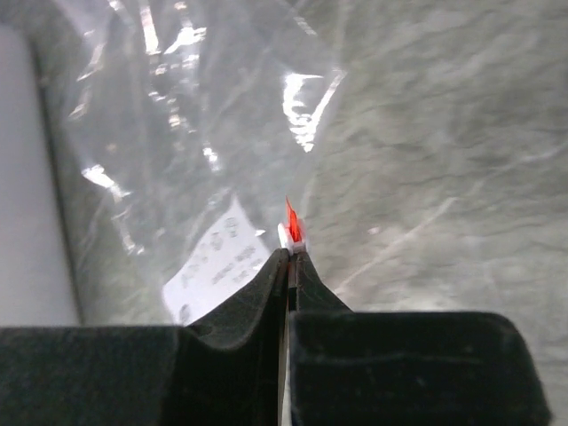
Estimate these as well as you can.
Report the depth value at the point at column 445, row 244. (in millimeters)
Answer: 188 millimeters
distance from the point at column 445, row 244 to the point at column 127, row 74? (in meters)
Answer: 0.303 meters
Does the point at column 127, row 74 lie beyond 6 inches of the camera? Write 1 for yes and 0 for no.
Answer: 1
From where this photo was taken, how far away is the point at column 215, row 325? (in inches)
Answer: 3.1 inches
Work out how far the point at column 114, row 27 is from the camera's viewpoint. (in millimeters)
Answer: 349 millimeters
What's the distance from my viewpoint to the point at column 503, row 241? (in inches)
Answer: 6.7 inches
